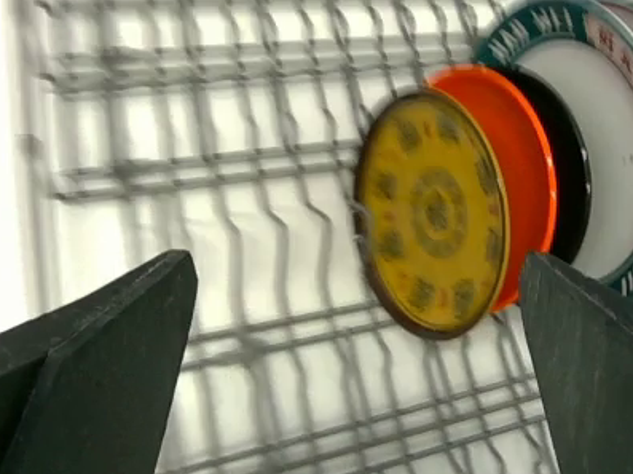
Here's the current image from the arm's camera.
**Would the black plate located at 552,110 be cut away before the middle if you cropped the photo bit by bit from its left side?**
no

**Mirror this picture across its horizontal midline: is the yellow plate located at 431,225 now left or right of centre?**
right

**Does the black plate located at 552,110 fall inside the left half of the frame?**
no

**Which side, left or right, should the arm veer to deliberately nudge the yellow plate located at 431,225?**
right

